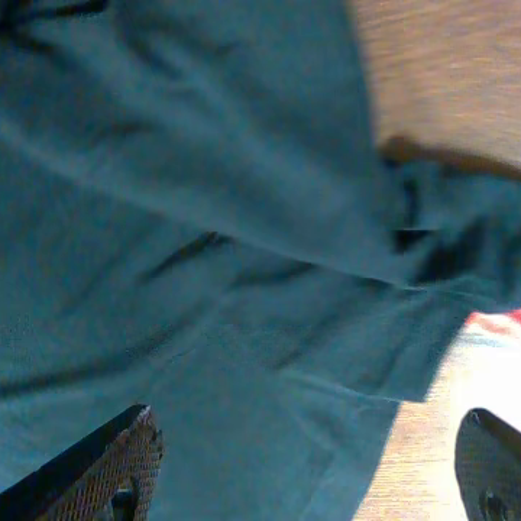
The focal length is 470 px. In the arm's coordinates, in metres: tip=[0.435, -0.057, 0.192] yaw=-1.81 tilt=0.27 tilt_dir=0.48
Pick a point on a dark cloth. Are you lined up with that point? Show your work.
Dark cloth: pixel (145, 238)
Where the gripper would land: (366, 248)
Gap right in the picture ≈ -0.149 m
Gap up in the picture ≈ -0.001 m
Picture right, in the arm's axes = (cos(yaw), sin(yaw)) = (cos(-1.81), sin(-1.81)) = (-0.237, -0.972)
Picture up, in the arm's axes = (-sin(yaw), cos(yaw)) = (0.972, -0.237)
Move = gap right × picture right + gap up × picture up = -0.149 × (-0.237, -0.972) + (-0.001) × (0.972, -0.237) = (0.034, 0.145) m
Goal = tip + move = (0.435, -0.057) + (0.034, 0.145) = (0.469, 0.088) m
Length of the move = √(0.034² + 0.145²) = 0.149 m
Lined up (within 0.02 m)? 0.149 ≥ 0.02, so no
